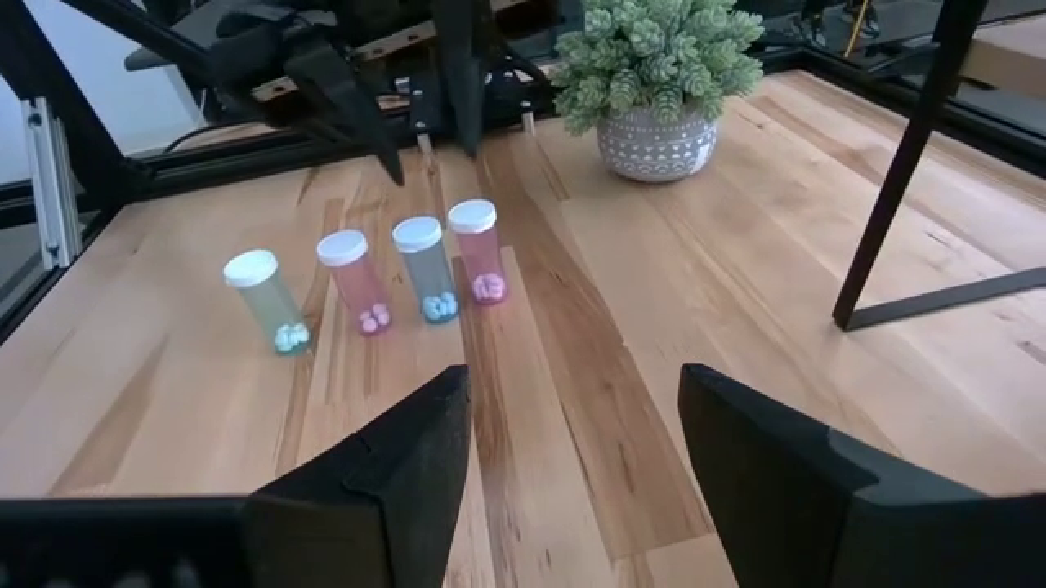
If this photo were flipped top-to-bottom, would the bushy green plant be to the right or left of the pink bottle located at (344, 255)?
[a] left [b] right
b

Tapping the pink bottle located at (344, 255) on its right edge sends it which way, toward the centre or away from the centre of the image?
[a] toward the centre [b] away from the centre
b

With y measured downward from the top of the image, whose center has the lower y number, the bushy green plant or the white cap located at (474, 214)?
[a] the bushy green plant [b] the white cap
a

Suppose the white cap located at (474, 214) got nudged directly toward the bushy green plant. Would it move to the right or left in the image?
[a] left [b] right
b

